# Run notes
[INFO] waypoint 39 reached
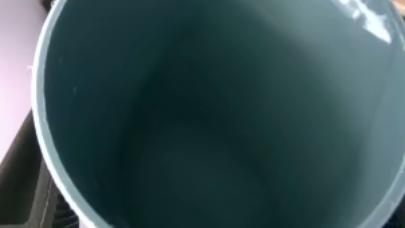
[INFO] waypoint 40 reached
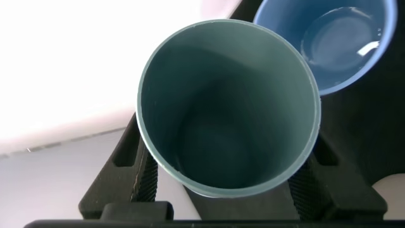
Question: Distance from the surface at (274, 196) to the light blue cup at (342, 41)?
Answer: 203mm

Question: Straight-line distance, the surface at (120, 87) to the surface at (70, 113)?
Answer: 88mm

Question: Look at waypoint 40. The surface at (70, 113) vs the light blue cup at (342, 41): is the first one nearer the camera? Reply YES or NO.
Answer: NO

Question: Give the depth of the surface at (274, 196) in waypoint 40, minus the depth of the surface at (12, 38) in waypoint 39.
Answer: -153mm

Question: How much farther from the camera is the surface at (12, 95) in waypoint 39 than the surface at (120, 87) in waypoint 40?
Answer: 57mm

